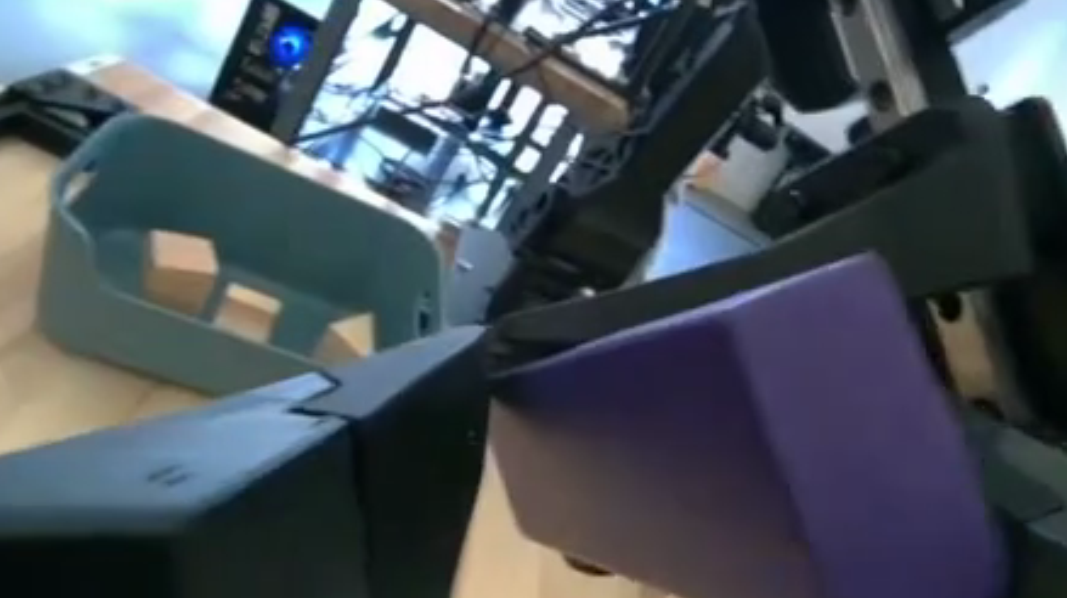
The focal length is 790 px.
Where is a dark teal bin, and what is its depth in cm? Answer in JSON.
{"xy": [326, 254], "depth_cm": 50.7}
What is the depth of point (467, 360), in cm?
9.3
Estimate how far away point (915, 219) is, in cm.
12.1
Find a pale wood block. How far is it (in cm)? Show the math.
Pixel: (181, 256)
Opposite edges: (178, 310), (185, 233)
Apparent size = √((185 - 178)² + (310 - 233)²) = 77 px
Actual size ≈ 4.1 cm
Depth = focal length × actual size / apparent size = 790 × 4.1 / 77 = 42.1 cm
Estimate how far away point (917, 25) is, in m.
0.153
